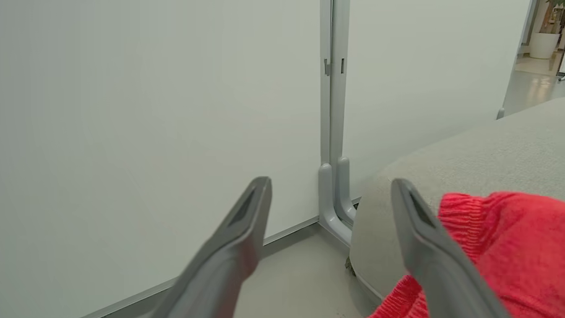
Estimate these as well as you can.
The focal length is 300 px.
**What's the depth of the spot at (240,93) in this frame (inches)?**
23.9

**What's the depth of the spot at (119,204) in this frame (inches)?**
22.2

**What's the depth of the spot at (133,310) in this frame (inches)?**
27.3

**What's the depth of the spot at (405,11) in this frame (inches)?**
29.5

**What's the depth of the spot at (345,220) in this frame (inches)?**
33.5

